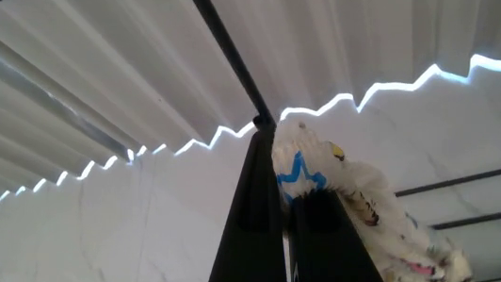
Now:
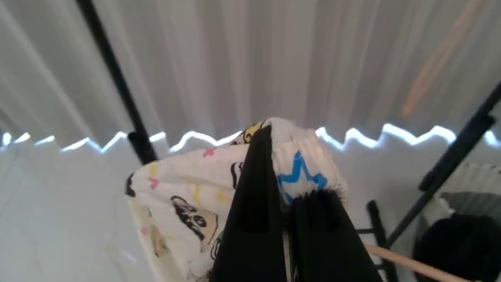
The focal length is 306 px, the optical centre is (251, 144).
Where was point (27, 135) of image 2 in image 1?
[144, 147]
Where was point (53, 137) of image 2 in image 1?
[164, 144]
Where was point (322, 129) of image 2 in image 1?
[434, 68]
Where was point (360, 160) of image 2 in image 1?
[492, 89]
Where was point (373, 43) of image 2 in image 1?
out of view
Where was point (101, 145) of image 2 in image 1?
[207, 143]
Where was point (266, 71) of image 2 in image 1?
[359, 19]
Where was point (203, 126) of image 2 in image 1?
[298, 100]
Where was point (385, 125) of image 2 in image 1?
out of view
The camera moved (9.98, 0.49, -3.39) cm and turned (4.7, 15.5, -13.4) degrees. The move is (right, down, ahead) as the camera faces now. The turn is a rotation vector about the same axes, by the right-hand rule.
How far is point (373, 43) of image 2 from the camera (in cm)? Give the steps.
Same point in image 1: out of view, so can't triangulate
Depth ≈ 112.7 cm
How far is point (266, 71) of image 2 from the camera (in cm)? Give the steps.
Same point in image 1: (359, 19)
Lens distortion: small
With the camera's turn undone = (359, 19) rotated by (-4.7, -15.5, 13.4) degrees = (292, 71)
Shift in x = 292 - 266 = 26 px
Pixels from centre = 292 - 251 = 41 px
Depth = (focal length * move right - pixels from centre * move ahead) / shift = (306 * 9.98 - 41 * (-3.39)) / 26 = (3053.88 - (-138.99)) / 26 = 3192.87 / 26 = 122.8 cm
